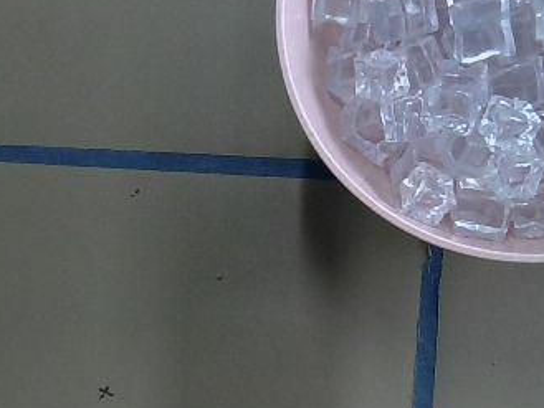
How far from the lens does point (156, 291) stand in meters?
0.41

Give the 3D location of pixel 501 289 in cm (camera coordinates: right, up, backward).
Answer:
(11.7, -4.4, -38.0)

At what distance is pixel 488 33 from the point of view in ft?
1.08

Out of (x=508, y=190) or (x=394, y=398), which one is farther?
(x=394, y=398)

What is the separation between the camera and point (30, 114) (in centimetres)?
43.7

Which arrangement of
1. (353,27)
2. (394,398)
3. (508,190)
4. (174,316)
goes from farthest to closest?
(174,316)
(394,398)
(353,27)
(508,190)

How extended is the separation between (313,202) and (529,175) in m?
0.12

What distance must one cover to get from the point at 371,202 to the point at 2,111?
236mm

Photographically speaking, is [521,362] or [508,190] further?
[521,362]

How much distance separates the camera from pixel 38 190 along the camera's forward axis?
1.411ft

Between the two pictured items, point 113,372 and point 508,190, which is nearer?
point 508,190

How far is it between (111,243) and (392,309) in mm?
155

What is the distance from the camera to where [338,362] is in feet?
1.28

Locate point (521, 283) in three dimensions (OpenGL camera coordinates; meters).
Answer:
(0.127, -0.040, -0.379)

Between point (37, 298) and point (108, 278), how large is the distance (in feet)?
0.14

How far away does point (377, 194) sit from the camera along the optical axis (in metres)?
0.33

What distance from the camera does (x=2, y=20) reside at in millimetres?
448

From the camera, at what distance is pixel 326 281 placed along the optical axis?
0.40 m

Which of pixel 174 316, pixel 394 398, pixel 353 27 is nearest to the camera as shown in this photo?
pixel 353 27

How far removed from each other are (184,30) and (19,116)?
103mm

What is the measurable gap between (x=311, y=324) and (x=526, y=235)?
0.399ft

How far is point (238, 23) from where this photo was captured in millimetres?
424

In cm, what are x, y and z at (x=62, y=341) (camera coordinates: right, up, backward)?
(-11.3, -7.4, -41.6)
